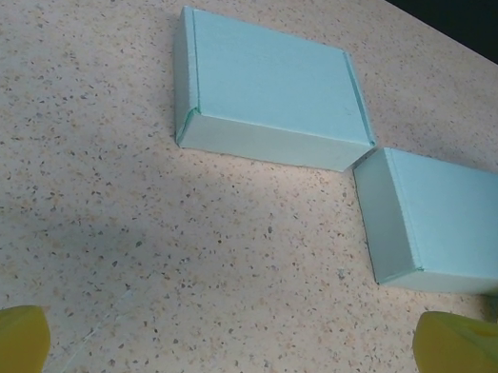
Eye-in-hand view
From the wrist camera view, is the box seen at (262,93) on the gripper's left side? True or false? false
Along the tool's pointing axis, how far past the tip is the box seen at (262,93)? 20 centimeters along the approach axis.
